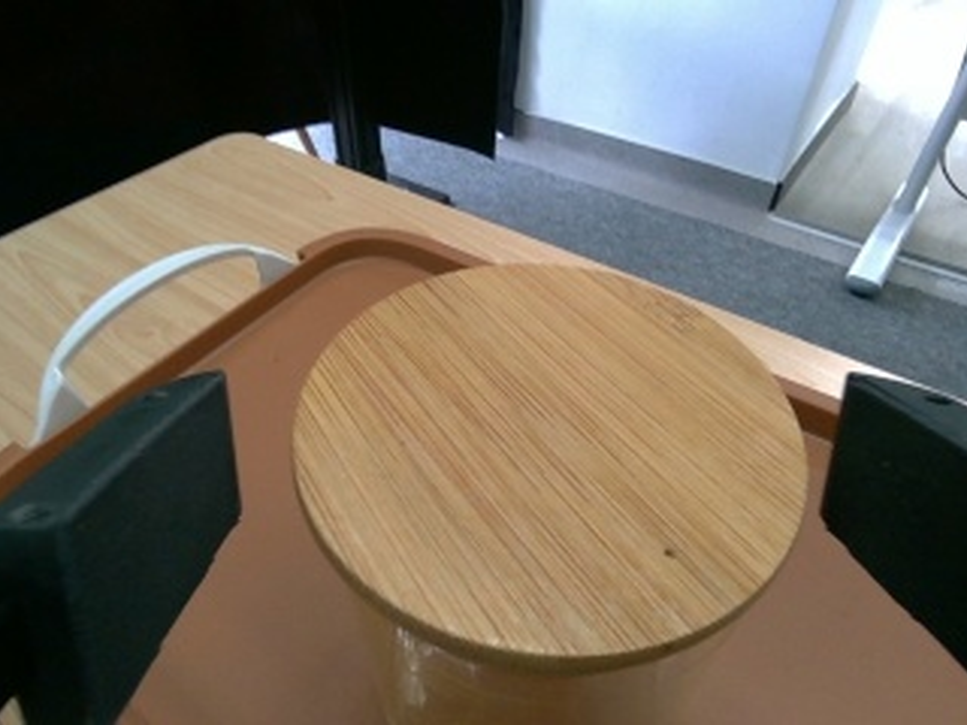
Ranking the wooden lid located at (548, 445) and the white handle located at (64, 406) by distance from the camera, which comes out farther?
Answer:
the white handle
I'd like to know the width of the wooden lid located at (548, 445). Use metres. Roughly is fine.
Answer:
~0.06 m
